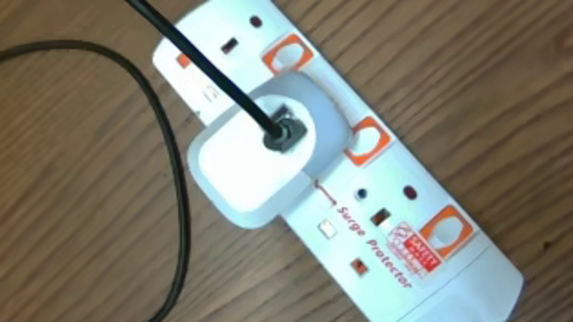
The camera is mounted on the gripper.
The camera is separated from the white adapter at pixel x=251, y=159 by 25.1 centimeters.
Relative to the socket at pixel x=433, y=302, pixel x=157, y=242 is further back by 4.6 centimeters.
A string stretched from the red-marked switches at pixel x=370, y=144 to the socket at pixel x=433, y=302 would measure 7.5 centimeters.
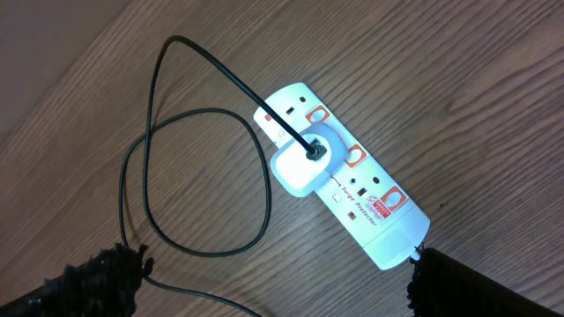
The camera is separated from the socket at pixel x=375, y=224 by 26.7 centimeters.
Relative to pixel x=346, y=17, pixel x=18, y=226 is further back by 11.5 centimeters.
A string stretched from pixel x=346, y=17 to the socket at pixel x=375, y=224 would measure 22.2 centimeters.
